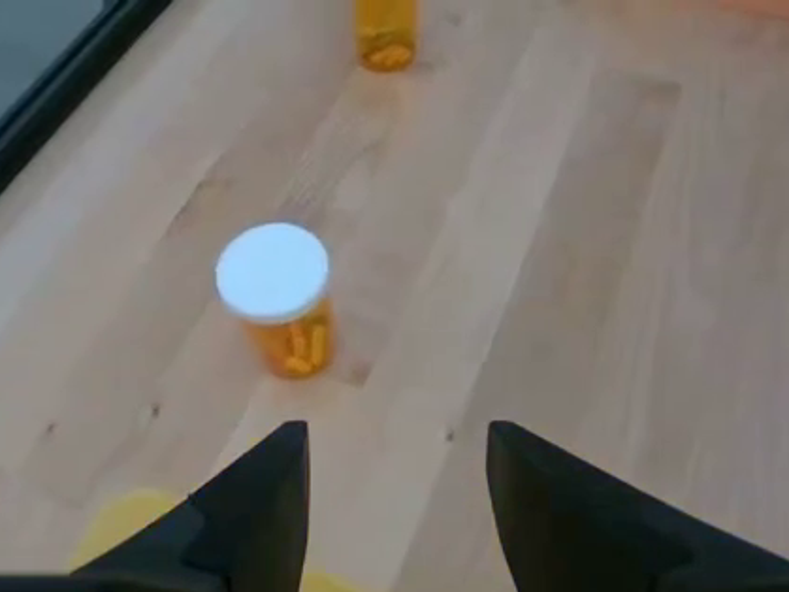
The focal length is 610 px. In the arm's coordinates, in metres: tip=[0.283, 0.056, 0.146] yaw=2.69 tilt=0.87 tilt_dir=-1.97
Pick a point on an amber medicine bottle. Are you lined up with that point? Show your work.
Amber medicine bottle: at (375, 40)
Spot straight below the gripper: (398, 586)
Offset right in the image ≈ 0.000 m
Offset up in the image ≈ 0.302 m
Image right, in the arm's axes = (cos(yaw), sin(yaw)) = (cos(2.69), sin(2.69)) = (-0.900, 0.436)
Image up, in the arm's axes = (-sin(yaw), cos(yaw)) = (-0.436, -0.900)
Move = offset right × image right + offset up × image up = 0.000 × (-0.900, 0.436) + 0.302 × (-0.436, -0.900) = (-0.132, -0.272) m
Goal = tip + move = (0.283, 0.056) + (-0.132, -0.272) = (0.151, -0.216) m
Distance to move = √((-0.132)² + (-0.272)²) = 0.302 m
Lined up (within 0.02 m)? 0.302 ≥ 0.02, so no
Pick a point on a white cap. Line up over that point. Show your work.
White cap: at (272, 266)
Spot straight below the gripper: (398, 586)
Offset right in the image ≈ -0.045 m
Offset up in the image ≈ 0.108 m
Image right, in the arm's axes = (cos(yaw), sin(yaw)) = (cos(2.69), sin(2.69)) = (-0.900, 0.436)
Image up, in the arm's axes = (-sin(yaw), cos(yaw)) = (-0.436, -0.900)
Move = offset right × image right + offset up × image up = -0.045 × (-0.900, 0.436) + 0.108 × (-0.436, -0.900) = (-0.007, -0.117) m
Goal = tip + move = (0.283, 0.056) + (-0.007, -0.117) = (0.276, -0.061) m
Distance to move = √((-0.007)² + (-0.117)²) = 0.117 m
Lined up already (within 0.02 m)? 0.117 ≥ 0.02, so no
